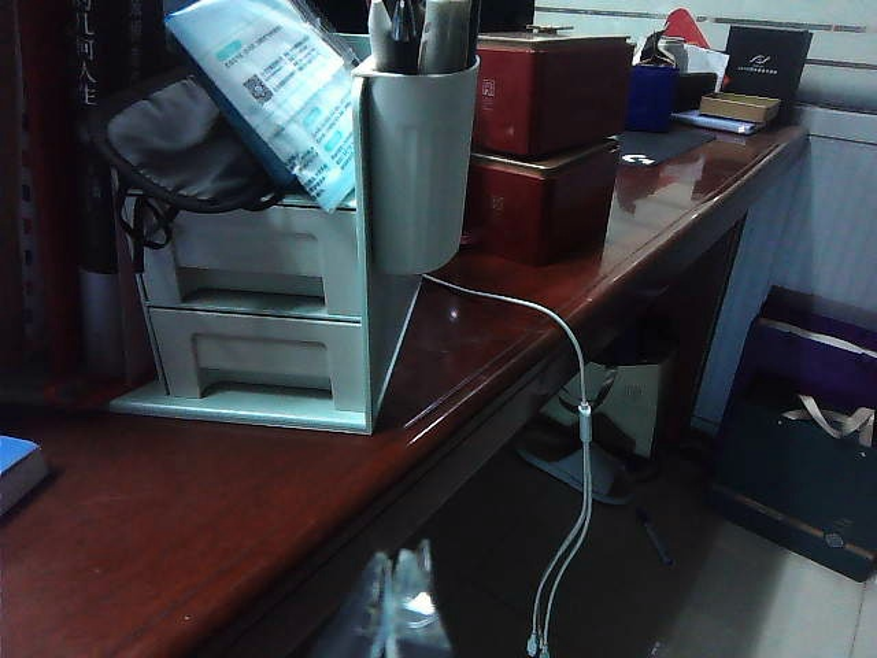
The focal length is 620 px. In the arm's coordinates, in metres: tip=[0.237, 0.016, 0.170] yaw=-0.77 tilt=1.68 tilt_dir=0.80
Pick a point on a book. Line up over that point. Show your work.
Book: at (17, 468)
Where the gripper would land: below the image
Offset right in the image ≈ -0.200 m
Offset up in the image ≈ 0.163 m
Image right, in the arm's axes = (cos(yaw), sin(yaw)) = (cos(-0.77), sin(-0.77)) = (0.718, -0.696)
Image up, in the arm's axes = (-sin(yaw), cos(yaw)) = (0.696, 0.718)
Move = offset right × image right + offset up × image up = -0.200 × (0.718, -0.696) + 0.163 × (0.696, 0.718) = (-0.030, 0.256) m
Target = tip + move = (0.237, 0.016) + (-0.030, 0.256) = (0.207, 0.272) m
Distance to move = √((-0.030)² + 0.256²) = 0.258 m
Lined up already (within 0.02 m)? 0.258 ≥ 0.02, so no
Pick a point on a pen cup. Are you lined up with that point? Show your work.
Pen cup: at (418, 152)
Where the gripper would land: below the image
Offset right in the image ≈ -0.008 m
Offset up in the image ≈ 0.225 m
Image right, in the arm's axes = (cos(yaw), sin(yaw)) = (cos(-0.77), sin(-0.77)) = (0.718, -0.696)
Image up, in the arm's axes = (-sin(yaw), cos(yaw)) = (0.696, 0.718)
Move = offset right × image right + offset up × image up = -0.008 × (0.718, -0.696) + 0.225 × (0.696, 0.718) = (0.151, 0.167) m
Target = tip + move = (0.237, 0.016) + (0.151, 0.167) = (0.388, 0.183) m
Distance to move = √(0.151² + 0.167²) = 0.225 m
Lined up (within 0.02 m)? 0.225 ≥ 0.02, so no
